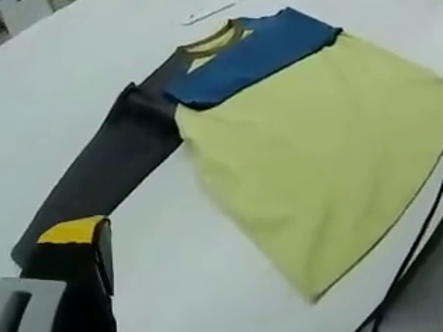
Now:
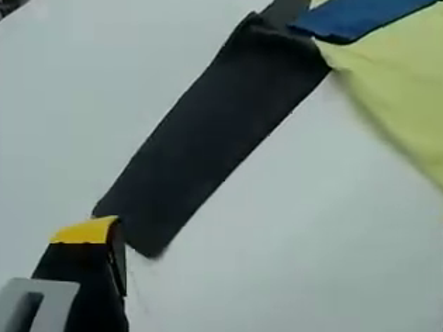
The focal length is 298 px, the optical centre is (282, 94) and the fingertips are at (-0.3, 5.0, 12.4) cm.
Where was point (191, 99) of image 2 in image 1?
[77, 166]
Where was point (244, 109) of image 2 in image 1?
[111, 175]
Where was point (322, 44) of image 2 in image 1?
[184, 111]
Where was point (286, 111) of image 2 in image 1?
[139, 180]
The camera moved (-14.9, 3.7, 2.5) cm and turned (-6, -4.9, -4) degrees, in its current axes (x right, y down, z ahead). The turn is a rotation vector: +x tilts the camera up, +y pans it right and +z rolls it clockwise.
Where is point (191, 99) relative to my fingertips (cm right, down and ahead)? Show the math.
In image 1: (77, 166)
Lens distortion: too large to triangulate
Depth by eye ~ 33.0 cm
Right of the camera ~ -10.4 cm
Down from the camera ~ 0.6 cm
Offset = (right, down, depth) - fingertips = (-10.4, 0.6, 33.0) - (-0.3, 5.0, 12.4) = (-10.1, -4.4, 20.6) cm
Between the fingers? no
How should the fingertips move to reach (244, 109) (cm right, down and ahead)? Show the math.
In image 1: (111, 175)
Lens distortion: too large to triangulate
Depth by eye ~ 31.6 cm
Right of the camera = (x - centre x) * depth / focal length = (244 - 282) * 31.6 / 298 = -4.0 cm
Down from the camera = (y - centre y) * depth / focal length = (109 - 94) * 31.6 / 298 = 1.6 cm
Offset = (right, down, depth) - fingertips = (-4.0, 1.6, 31.6) - (-0.3, 5.0, 12.4) = (-3.7, -3.4, 19.2) cm
Between the fingers? no
